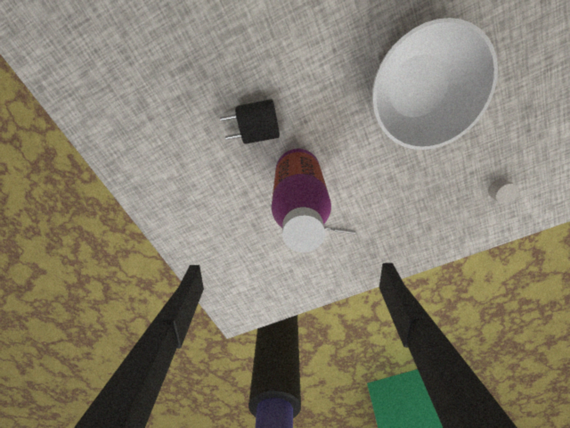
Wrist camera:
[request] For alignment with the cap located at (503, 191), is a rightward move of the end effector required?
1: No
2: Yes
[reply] 2
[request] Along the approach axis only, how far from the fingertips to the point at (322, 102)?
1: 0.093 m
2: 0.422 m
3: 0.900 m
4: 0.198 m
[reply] 4
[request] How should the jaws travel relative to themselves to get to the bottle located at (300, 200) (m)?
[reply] 0.008 m to the right, 0.008 m up and 0.082 m forward.
